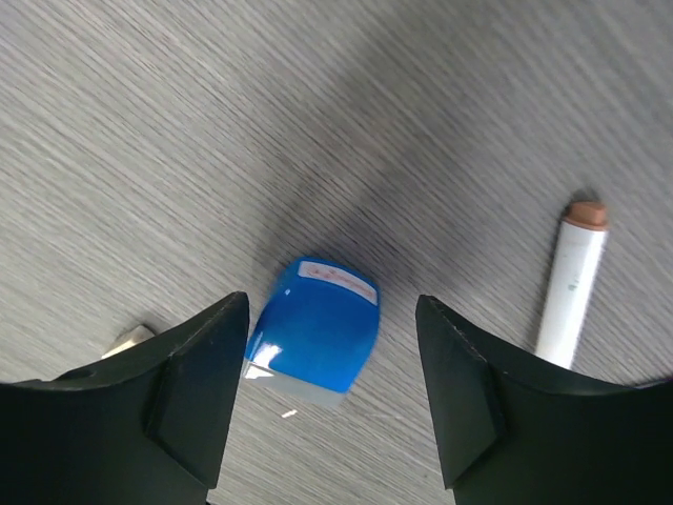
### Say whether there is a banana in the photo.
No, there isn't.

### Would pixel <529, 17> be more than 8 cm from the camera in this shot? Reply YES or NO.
YES.

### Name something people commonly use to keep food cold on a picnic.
A cooler with ice packs

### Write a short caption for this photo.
A black gripper reaches for a small blue object on a grey surface.

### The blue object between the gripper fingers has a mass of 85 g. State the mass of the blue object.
85 g

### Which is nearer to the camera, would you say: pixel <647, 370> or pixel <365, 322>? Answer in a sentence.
Pretty sure it's pixel <365, 322>.

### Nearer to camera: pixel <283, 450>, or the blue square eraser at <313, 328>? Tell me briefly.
Closer: the blue square eraser at <313, 328>

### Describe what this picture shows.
Two black gripper fingers are positioned on either side of a small blue object on a grey, finely streaked surface, with a white stick with a brown tip lying to the right.

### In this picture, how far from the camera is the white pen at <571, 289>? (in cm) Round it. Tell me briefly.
Depth: 14 cm.

